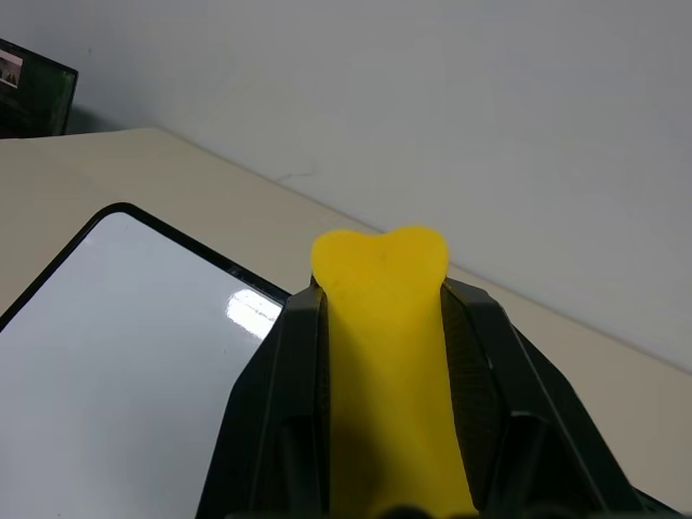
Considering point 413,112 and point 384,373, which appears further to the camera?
point 413,112

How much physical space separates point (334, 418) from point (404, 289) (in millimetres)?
32

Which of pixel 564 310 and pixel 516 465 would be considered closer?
pixel 516 465

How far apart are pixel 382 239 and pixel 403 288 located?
1.4 cm

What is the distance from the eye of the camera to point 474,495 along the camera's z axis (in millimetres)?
73

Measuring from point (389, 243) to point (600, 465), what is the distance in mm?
60

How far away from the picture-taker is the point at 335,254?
4.00 inches

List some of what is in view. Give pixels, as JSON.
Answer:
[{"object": "pale wall", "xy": [433, 88]}]

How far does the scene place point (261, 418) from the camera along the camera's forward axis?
0.062m

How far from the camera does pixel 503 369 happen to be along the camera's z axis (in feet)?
0.218

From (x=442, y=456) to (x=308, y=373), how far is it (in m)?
0.038

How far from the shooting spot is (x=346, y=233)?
10.5cm

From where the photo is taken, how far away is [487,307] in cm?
8.2

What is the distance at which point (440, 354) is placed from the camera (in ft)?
0.303

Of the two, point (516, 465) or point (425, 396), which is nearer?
point (516, 465)

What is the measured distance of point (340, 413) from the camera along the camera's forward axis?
0.089 meters

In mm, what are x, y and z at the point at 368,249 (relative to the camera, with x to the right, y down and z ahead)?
(7, -2, 102)

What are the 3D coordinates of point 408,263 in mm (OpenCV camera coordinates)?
(16, 1, 100)
